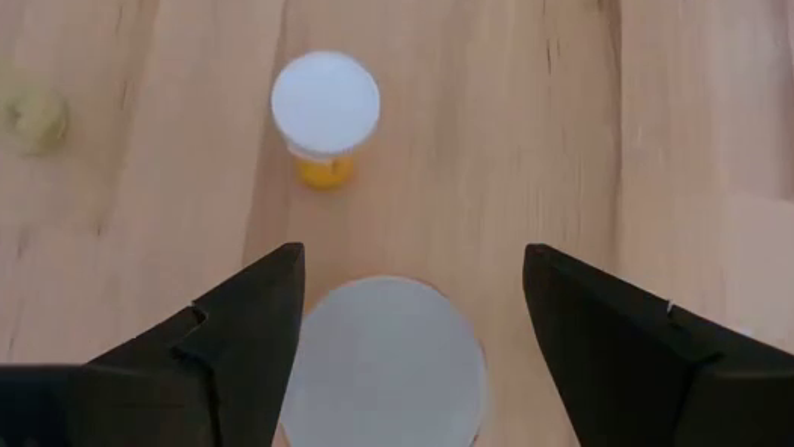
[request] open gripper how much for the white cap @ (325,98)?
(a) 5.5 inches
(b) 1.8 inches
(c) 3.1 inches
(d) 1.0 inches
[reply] d
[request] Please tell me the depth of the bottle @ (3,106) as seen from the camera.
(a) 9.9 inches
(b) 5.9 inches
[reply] b
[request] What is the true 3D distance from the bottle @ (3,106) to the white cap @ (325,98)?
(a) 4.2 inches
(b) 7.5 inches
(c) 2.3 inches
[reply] a
